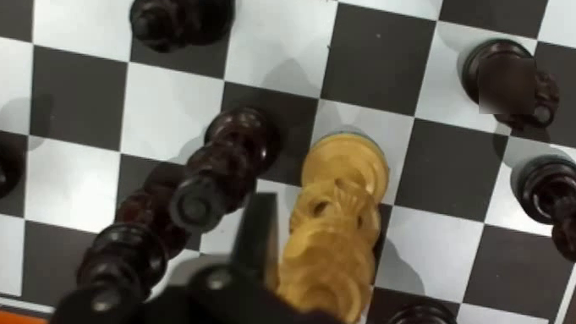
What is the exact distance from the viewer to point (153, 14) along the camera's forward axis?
18.7 cm

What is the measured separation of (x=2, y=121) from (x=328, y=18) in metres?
0.14

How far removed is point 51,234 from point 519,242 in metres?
0.21

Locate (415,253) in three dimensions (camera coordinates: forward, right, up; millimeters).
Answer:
(267, 56, -40)

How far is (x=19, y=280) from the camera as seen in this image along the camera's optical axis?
0.30 metres

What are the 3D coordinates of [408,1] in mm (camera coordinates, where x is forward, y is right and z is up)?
(234, 46, 62)

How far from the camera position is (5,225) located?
0.29 m

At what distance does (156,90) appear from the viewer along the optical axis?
25.8cm

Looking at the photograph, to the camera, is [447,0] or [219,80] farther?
[219,80]

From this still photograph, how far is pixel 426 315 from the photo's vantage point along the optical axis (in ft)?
0.89

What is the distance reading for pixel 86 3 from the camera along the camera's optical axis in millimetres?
250

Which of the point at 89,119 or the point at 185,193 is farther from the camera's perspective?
the point at 89,119

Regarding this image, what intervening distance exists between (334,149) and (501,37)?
7.8 cm

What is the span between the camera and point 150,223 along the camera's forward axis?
9.45 inches

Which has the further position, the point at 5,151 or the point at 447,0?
the point at 5,151

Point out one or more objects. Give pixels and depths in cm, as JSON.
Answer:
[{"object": "chess board", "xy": [375, 51], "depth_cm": 24.1}]

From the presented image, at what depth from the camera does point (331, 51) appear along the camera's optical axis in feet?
0.80

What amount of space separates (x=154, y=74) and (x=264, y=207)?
5.11 inches
